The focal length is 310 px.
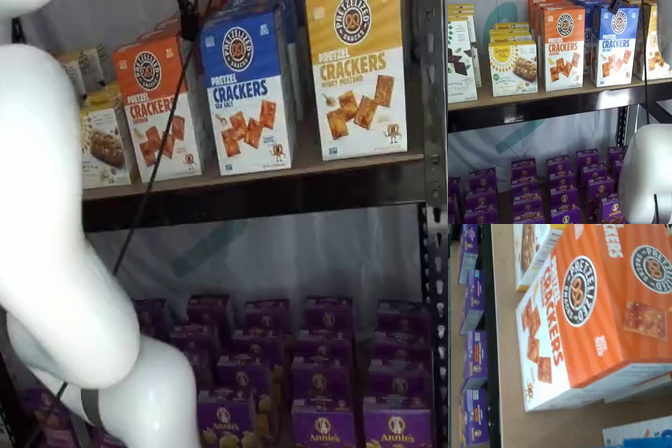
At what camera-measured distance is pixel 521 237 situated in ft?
1.382

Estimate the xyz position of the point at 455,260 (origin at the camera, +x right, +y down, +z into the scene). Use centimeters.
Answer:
(-39.8, -28.7, 116.7)

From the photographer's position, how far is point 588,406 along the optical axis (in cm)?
40.6

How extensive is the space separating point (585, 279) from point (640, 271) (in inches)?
1.59

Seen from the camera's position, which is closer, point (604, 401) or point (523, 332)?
point (523, 332)

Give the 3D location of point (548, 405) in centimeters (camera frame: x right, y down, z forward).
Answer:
(-1.3, 7.7, 33.9)

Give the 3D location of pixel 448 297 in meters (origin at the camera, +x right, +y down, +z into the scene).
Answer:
(-0.427, -0.148, 1.168)

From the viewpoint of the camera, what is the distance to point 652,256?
23.9 centimetres

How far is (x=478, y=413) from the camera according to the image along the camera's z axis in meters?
0.783

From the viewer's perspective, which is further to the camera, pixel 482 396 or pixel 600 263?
pixel 482 396

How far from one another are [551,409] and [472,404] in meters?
0.478

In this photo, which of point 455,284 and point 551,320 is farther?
point 455,284

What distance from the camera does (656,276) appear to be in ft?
0.761

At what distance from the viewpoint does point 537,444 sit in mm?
363

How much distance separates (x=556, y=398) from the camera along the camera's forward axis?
29.6cm

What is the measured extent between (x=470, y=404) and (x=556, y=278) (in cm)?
59.1

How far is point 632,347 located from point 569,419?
0.217m

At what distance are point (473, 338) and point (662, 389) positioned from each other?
0.618 metres

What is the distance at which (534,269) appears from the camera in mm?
385

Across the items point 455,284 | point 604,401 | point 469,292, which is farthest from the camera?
point 455,284

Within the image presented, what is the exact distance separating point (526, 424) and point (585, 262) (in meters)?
0.215

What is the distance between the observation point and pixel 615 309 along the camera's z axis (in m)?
0.208

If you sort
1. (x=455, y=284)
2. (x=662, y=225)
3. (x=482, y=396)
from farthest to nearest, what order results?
(x=455, y=284), (x=482, y=396), (x=662, y=225)
